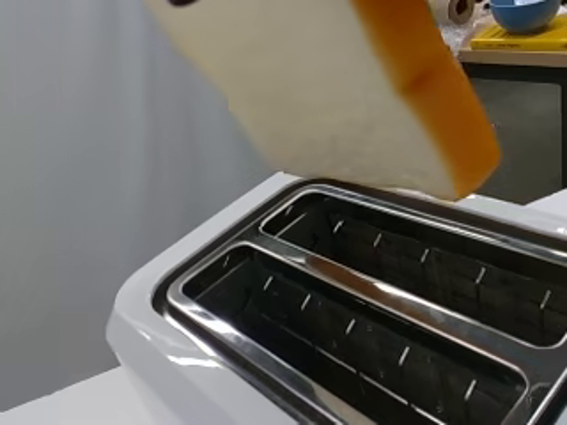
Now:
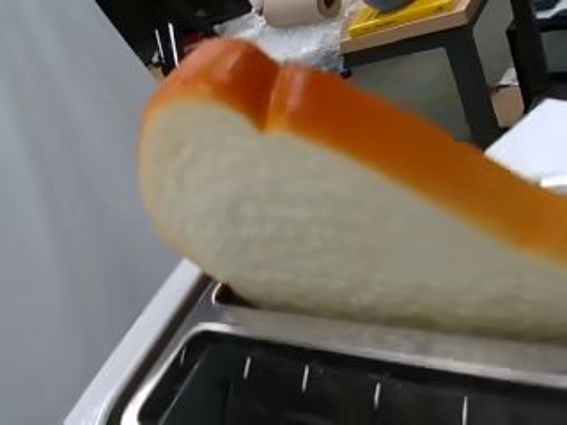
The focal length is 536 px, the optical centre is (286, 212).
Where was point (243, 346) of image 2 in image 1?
[270, 267]
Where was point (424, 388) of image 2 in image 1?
[382, 328]
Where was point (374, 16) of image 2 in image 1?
[500, 35]
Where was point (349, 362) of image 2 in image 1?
[338, 296]
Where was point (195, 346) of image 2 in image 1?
[236, 255]
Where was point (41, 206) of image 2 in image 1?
[143, 121]
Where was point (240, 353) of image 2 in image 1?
[266, 271]
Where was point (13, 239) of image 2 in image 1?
[112, 142]
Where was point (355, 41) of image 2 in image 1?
[474, 53]
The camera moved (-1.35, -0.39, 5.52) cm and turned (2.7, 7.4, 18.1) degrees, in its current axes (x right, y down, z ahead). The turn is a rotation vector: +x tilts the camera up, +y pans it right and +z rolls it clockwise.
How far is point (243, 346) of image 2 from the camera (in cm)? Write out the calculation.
In image 1: (270, 267)
Lens distortion: small
Without the rotation = (270, 267) rotated by (-2.7, -7.4, -18.1) degrees = (223, 306)
Parallax in y = 306 − 346 = -40 px
Pixels from centre = 306 − 212 = 94 px
Depth = (focal length × move down − pixels from centre × move ahead) / parallax = (536 × (-0.39) − 94 × 5.52) / (-40) = (-209.04 − 518.88) / (-40) = -727.92 / (-40) = 18.2 cm
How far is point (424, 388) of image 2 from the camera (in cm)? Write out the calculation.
In image 1: (382, 328)
Lens distortion: small
Without the rotation = (382, 328) rotated by (-2.7, -7.4, -18.1) degrees = (348, 327)
Parallax in x = 348 − 424 = -76 px
Pixels from centre = 348 − 286 = 62 px
Depth = (focal length × move right − pixels from centre × move ahead) / parallax = (536 × (-1.35) − 62 × 5.52) / (-76) = (-723.6 − 342.24) / (-76) = -1065.84 / (-76) = 14.0 cm
